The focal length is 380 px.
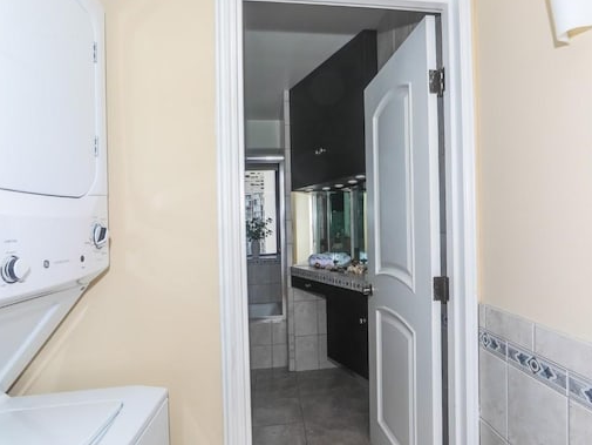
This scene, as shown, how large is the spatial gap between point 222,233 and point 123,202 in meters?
0.30

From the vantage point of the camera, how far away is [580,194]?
2.64 feet

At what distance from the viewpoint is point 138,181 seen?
44.5 inches

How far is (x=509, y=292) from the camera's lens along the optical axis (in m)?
1.06

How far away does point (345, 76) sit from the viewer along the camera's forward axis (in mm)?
2418

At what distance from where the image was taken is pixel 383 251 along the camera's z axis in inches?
70.2

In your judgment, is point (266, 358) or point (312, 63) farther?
point (266, 358)

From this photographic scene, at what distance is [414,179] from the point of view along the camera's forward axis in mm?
1431

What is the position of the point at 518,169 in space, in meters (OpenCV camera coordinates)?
(0.61, -0.14, 1.00)

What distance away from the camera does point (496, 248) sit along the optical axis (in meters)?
1.12

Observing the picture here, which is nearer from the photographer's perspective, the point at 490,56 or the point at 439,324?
the point at 490,56

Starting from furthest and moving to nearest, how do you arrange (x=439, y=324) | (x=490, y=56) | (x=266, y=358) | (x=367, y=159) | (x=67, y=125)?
1. (x=266, y=358)
2. (x=367, y=159)
3. (x=439, y=324)
4. (x=490, y=56)
5. (x=67, y=125)

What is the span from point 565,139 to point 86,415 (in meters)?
1.28

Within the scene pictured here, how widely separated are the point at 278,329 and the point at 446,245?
7.58ft

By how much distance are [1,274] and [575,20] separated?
3.77 feet

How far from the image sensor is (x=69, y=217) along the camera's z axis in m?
0.86

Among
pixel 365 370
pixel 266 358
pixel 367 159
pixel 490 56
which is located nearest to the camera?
pixel 490 56

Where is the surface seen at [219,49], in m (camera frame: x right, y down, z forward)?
(-0.23, -0.52, 1.13)

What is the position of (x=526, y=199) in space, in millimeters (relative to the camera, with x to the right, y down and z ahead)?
(616, -63, 978)

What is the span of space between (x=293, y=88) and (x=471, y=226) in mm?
2367

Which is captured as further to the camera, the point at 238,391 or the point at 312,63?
the point at 312,63

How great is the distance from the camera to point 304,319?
3.22 meters

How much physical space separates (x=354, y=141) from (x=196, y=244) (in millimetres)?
1483
